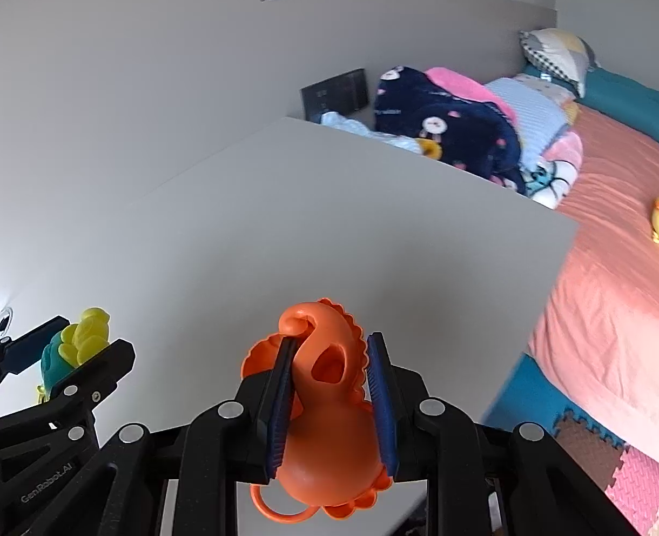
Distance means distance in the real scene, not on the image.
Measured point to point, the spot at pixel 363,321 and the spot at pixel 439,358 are 6.2 centimeters apart.
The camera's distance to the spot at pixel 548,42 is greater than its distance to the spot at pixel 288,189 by 70.2 centimeters.
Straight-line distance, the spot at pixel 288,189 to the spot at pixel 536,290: 28.3 centimeters.
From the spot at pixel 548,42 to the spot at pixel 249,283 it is 179.0 centimeters.
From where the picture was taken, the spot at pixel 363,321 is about 24.3 centimeters away.
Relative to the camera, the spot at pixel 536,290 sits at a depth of 23.7 centimeters.
